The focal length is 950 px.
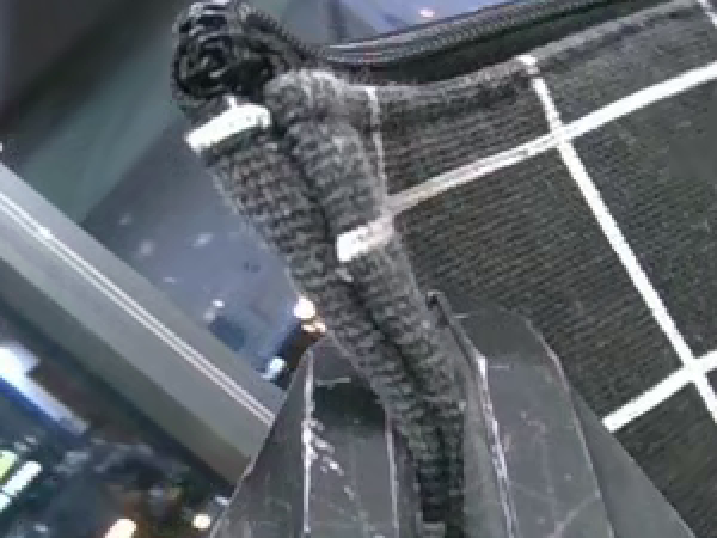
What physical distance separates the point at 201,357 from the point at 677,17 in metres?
0.72

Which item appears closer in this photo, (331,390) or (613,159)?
(331,390)

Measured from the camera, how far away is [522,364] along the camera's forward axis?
7.8cm

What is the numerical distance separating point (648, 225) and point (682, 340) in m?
0.01

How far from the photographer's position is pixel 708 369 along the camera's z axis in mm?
115

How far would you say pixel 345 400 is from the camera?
0.241ft

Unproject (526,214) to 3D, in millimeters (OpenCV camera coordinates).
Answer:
(19, -6, 111)

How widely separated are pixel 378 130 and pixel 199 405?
2.452 ft

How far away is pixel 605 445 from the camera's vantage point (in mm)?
71

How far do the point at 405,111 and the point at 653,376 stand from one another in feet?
0.14

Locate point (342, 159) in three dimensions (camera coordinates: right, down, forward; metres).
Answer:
(-0.001, -0.008, 0.072)

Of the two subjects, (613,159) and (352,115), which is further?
(613,159)

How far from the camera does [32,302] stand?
826 mm

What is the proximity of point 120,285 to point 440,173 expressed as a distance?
2.421ft

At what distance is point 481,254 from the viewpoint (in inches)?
4.18

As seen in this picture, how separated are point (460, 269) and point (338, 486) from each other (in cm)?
4.3

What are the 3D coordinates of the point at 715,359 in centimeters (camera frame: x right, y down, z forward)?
(4.3, 1.1, 11.6)

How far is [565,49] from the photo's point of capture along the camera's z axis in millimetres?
119

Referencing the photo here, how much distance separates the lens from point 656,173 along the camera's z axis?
123mm

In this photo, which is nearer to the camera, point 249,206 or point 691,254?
point 249,206

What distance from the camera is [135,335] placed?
0.81m
